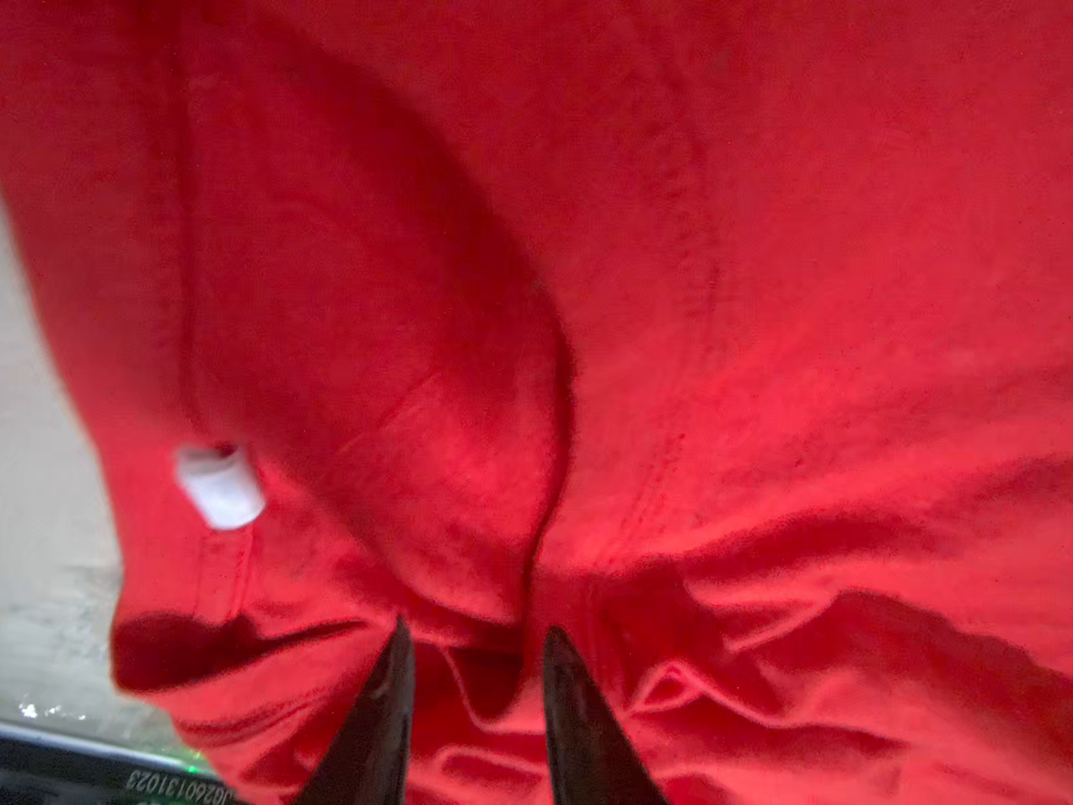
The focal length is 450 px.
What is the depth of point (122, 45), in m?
0.06
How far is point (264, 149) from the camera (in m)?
0.07
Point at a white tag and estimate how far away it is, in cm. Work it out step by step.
Pixel: (221, 485)
Endpoints: (198, 446), (244, 525)
Span in pixels = √((244 - 198)² + (525 - 446)²) = 91 px
Real span ≈ 2.1 cm
Distance = focal length · real span / span in pixels = 450 · 2.1 / 91 = 10.4 cm
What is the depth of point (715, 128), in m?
0.07
